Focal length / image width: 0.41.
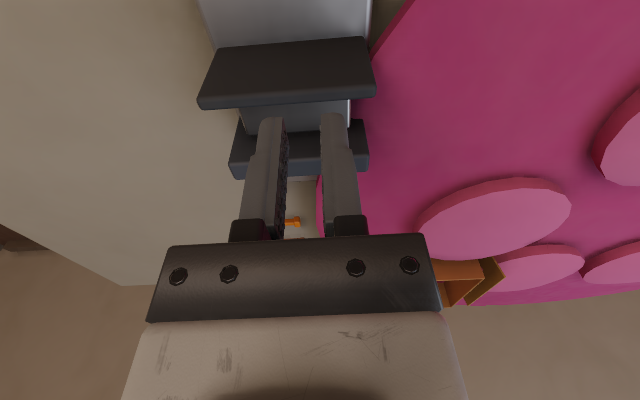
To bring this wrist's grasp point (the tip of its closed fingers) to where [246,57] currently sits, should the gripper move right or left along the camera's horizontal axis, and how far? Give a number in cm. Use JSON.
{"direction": "left", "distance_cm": 4.4}

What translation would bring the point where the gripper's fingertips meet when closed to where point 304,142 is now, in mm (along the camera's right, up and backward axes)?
(-5, 13, -92)

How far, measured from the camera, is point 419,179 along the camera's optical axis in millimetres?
296

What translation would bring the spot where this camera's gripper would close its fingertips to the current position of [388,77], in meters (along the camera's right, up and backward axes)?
(0.058, 0.058, -0.076)

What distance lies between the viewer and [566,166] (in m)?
0.285

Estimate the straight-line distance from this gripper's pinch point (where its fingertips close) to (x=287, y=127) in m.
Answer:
0.097

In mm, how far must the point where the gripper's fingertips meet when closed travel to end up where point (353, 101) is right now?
113

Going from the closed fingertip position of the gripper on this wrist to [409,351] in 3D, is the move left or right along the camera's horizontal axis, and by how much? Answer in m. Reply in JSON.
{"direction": "right", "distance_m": 0.025}

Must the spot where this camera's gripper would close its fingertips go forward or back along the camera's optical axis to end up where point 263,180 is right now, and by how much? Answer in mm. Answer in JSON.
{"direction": "back", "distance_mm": 28}

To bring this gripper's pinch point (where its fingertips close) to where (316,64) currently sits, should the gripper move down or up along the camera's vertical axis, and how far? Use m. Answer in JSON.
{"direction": "up", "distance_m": 0.056}

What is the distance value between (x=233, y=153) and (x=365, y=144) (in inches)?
4.09

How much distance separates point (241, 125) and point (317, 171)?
0.080 metres

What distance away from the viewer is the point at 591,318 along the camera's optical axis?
1.526 meters

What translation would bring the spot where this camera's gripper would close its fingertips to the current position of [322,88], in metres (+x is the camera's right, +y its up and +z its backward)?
(0.009, 0.033, -0.036)

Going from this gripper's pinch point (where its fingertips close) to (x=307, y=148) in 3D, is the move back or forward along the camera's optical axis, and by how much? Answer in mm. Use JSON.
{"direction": "forward", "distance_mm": 88}

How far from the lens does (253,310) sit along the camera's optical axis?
0.063m

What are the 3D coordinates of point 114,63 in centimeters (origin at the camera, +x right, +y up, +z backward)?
(-17.3, 11.5, -23.0)

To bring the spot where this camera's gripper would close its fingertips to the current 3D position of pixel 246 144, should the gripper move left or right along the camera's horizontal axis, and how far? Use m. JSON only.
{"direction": "left", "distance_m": 0.052}

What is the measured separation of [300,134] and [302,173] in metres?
0.033

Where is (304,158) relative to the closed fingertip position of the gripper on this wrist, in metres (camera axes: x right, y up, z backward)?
(-0.004, -0.001, -0.082)
